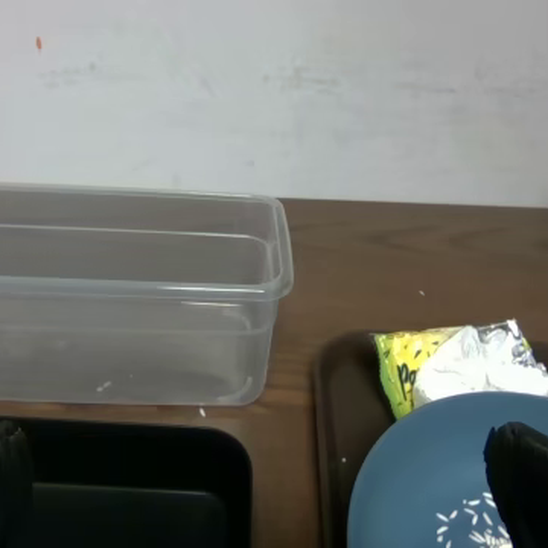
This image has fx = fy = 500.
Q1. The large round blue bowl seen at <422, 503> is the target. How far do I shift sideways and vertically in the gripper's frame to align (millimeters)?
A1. right: 85; down: 145

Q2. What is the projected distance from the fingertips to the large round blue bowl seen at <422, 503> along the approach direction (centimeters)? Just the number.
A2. 10.5

